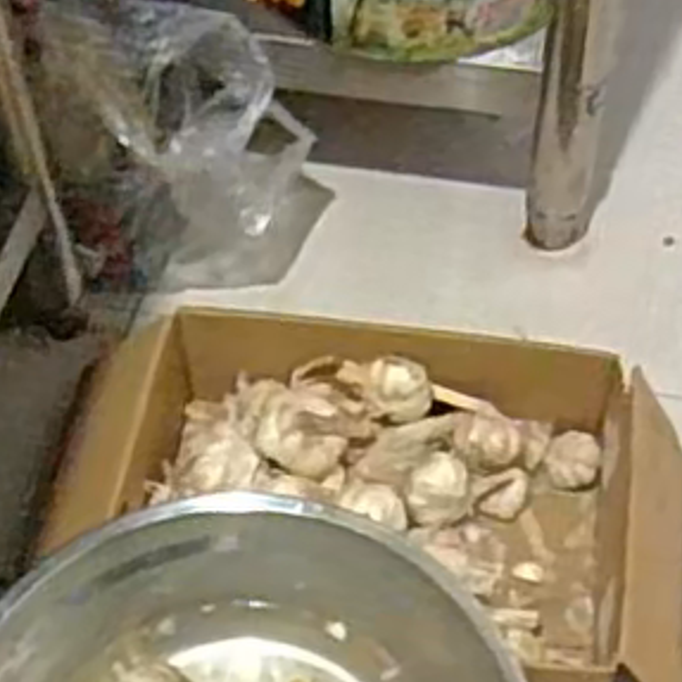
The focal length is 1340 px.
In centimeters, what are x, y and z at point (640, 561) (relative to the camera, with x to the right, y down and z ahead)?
(18.4, 13.6, 83.7)

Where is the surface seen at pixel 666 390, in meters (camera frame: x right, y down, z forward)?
(0.255, 0.039, 1.060)

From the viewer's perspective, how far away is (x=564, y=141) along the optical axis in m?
1.016

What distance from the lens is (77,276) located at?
102.0cm

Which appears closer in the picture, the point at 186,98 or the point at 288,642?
the point at 288,642

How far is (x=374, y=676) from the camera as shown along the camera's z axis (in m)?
0.633

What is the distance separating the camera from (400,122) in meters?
1.143

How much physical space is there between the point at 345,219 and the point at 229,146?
8.37 inches

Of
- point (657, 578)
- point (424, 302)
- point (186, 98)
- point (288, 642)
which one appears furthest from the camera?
point (424, 302)

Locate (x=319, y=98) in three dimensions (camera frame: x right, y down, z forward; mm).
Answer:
(-18, -204, 1125)

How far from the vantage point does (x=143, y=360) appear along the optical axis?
925 millimetres

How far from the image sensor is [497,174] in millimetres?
1166

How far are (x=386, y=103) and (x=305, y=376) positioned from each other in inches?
11.50

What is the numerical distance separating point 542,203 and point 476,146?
0.127 m

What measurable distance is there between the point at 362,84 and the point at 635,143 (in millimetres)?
254

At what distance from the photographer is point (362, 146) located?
3.763 feet

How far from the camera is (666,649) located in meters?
0.862

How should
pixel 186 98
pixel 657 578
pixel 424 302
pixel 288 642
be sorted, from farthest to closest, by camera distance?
pixel 424 302, pixel 186 98, pixel 657 578, pixel 288 642

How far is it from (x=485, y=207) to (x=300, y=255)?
0.541 ft

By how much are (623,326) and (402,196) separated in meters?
0.219

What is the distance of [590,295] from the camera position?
1100mm

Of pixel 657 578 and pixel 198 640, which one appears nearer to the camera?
pixel 198 640

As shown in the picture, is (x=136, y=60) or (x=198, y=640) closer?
(x=198, y=640)
